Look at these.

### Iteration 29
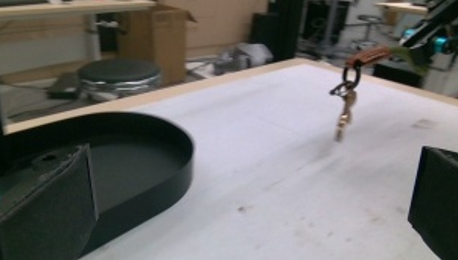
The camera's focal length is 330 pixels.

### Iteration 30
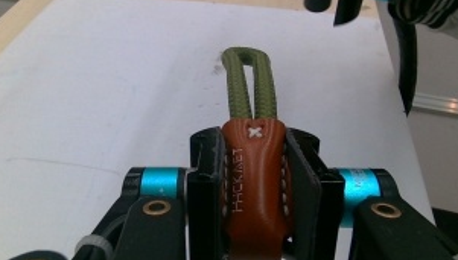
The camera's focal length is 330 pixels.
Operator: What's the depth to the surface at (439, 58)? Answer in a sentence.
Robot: Relative to the camera, the surface at (439, 58) sits at a depth of 1500 mm.
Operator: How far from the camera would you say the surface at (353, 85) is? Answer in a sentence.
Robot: The image puts the surface at (353, 85) at a depth of 393 mm.
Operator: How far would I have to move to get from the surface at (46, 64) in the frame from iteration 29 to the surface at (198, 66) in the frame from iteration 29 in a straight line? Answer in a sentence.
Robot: In the real scene, the surface at (46, 64) in the frame from iteration 29 and the surface at (198, 66) in the frame from iteration 29 are separated by 1346 mm, point to point.
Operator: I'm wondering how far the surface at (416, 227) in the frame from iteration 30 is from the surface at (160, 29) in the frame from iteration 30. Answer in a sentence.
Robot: distance from the surface at (160, 29) in the frame from iteration 30 to the surface at (416, 227) in the frame from iteration 30 is roughly 450 mm
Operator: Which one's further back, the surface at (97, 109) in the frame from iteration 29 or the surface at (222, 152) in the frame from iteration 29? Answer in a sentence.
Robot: Of the surface at (97, 109) in the frame from iteration 29 and the surface at (222, 152) in the frame from iteration 29, the one sitting further away is the surface at (97, 109) in the frame from iteration 29.
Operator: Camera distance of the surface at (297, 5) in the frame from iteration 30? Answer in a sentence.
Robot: In camera coordinates, the surface at (297, 5) in the frame from iteration 30 has a depth of 520 mm.
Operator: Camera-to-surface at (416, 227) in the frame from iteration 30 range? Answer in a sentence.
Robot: Measured from the camera, the surface at (416, 227) in the frame from iteration 30 is 64 mm away.
